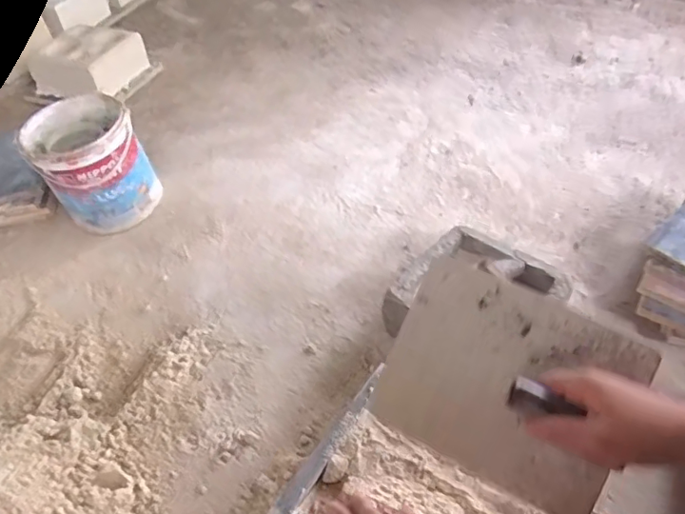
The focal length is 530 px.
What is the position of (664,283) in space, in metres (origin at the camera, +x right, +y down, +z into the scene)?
(0.467, 0.038, 0.770)

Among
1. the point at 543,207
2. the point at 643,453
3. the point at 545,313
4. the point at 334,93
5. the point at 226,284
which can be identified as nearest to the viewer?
the point at 643,453

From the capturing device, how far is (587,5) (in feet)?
5.135

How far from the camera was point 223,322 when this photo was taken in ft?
2.766

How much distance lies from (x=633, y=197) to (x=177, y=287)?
0.852 meters

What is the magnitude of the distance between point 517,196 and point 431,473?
2.016 feet

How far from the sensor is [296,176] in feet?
3.394

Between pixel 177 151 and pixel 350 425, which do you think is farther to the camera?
pixel 177 151

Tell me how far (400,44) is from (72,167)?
911 mm

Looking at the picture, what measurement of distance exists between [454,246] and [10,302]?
73.7cm

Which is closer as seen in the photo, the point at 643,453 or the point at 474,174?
the point at 643,453

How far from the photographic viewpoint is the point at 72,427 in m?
0.718

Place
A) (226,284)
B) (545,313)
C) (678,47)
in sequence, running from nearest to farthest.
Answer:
(545,313), (226,284), (678,47)

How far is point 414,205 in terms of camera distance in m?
1.008

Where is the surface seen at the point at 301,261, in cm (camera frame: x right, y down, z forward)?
(-7.1, 0.7, 91.3)

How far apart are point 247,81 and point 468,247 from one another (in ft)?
2.551

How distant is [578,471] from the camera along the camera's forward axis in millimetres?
445

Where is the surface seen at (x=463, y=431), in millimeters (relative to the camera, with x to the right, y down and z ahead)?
(109, 157, 477)

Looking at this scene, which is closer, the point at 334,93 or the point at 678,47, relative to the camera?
the point at 334,93

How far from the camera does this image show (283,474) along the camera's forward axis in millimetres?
666

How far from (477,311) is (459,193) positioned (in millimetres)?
573

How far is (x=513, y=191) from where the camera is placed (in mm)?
1015

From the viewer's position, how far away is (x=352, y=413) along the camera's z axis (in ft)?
1.969
